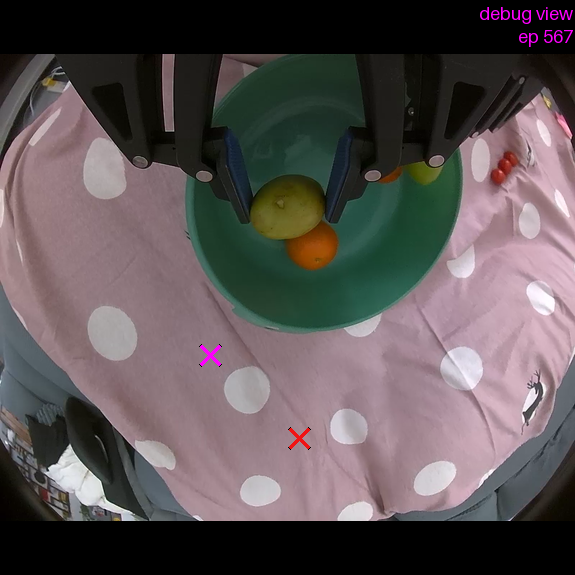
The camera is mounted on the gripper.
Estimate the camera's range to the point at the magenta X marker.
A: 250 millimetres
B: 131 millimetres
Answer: A: 250 millimetres
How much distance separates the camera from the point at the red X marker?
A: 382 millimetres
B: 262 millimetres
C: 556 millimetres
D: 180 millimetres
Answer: B: 262 millimetres
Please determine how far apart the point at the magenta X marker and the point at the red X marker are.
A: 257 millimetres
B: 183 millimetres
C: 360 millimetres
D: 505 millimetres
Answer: B: 183 millimetres
